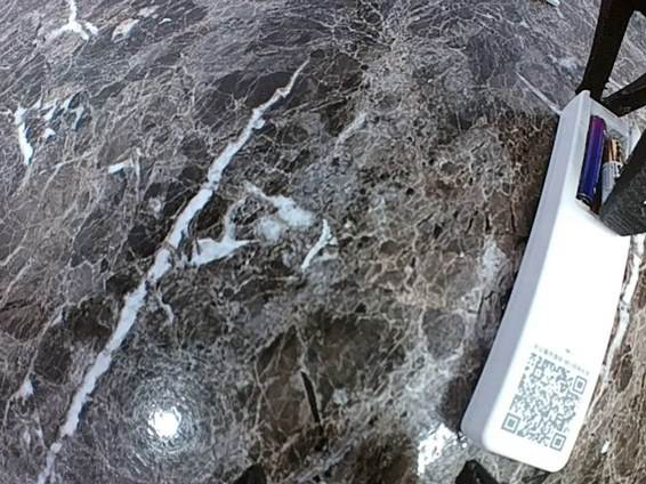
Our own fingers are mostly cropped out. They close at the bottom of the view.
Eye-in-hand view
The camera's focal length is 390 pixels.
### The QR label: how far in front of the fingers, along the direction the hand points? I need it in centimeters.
Estimated 1.8 centimetres.

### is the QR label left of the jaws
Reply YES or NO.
NO

